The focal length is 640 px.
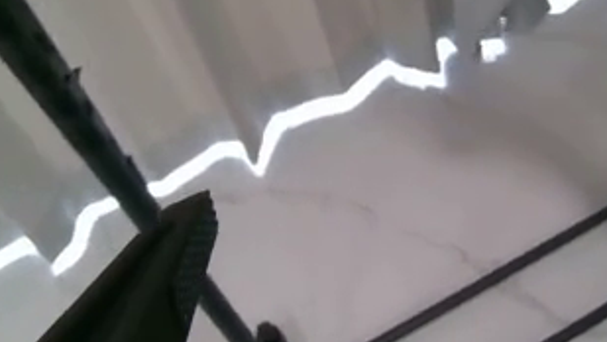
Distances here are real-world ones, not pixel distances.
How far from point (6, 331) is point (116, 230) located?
25.1 centimetres

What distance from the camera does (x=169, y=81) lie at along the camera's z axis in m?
1.25

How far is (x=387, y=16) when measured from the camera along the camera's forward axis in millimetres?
1309

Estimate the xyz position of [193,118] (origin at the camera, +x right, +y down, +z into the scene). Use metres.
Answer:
(-0.207, -0.099, 1.304)

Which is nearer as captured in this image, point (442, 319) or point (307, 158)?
point (442, 319)

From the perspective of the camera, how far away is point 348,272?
104.2 centimetres

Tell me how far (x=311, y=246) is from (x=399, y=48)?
0.49 metres

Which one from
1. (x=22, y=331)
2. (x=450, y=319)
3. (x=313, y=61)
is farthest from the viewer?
(x=313, y=61)

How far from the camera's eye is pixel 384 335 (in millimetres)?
929

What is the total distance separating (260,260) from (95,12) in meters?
0.49

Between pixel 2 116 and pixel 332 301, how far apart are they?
64.6cm

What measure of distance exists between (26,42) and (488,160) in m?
0.89

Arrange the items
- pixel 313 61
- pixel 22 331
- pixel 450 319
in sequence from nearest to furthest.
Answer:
pixel 450 319 < pixel 22 331 < pixel 313 61

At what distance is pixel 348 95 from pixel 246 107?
0.22m

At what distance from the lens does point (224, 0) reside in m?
1.21

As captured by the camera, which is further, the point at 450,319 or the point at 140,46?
the point at 140,46

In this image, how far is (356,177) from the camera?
1198 mm

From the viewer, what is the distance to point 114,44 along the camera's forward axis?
1.18m

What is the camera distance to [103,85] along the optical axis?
1206 mm

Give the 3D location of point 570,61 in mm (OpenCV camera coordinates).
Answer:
(543, -225, 1252)

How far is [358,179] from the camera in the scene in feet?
3.91

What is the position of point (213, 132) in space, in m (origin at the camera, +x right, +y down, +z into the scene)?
(-0.172, -0.074, 1.320)

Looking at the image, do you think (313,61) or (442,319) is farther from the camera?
(313,61)
